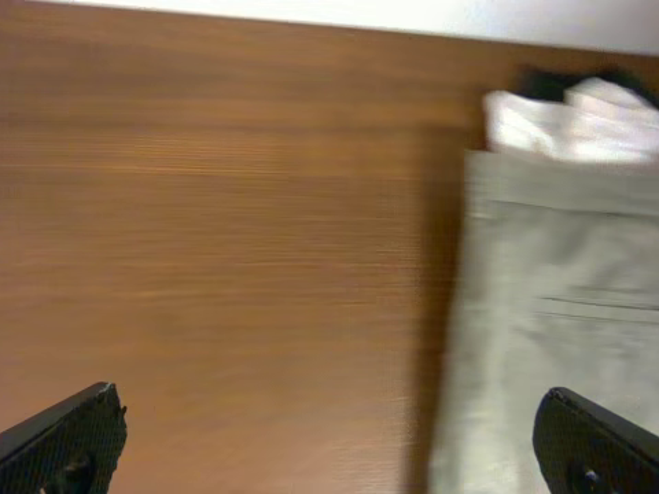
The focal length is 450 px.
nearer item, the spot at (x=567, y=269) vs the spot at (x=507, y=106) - the spot at (x=567, y=269)
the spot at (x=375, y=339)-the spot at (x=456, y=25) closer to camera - the spot at (x=375, y=339)
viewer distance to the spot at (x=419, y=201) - 38 cm
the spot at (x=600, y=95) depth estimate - 41 cm
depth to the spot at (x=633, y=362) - 32 cm
